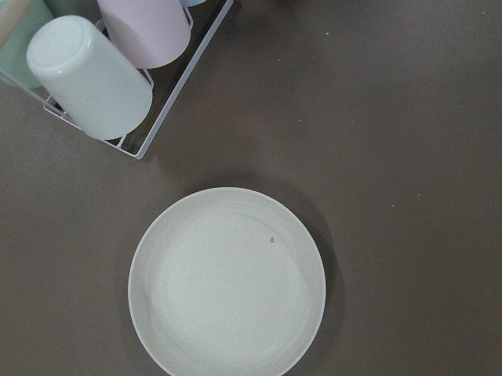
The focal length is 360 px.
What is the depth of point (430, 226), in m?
0.385
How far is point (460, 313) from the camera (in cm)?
36.9
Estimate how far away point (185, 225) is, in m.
0.397
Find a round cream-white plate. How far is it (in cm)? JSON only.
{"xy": [227, 282], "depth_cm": 38.7}
